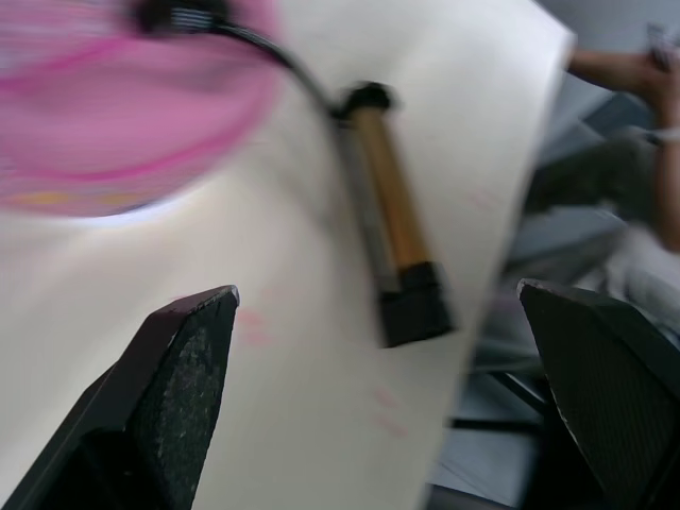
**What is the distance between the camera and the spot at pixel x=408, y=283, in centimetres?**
24.8 cm

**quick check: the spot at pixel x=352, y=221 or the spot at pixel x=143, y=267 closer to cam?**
the spot at pixel x=143, y=267

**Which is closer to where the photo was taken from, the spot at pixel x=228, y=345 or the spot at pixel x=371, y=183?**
the spot at pixel x=228, y=345

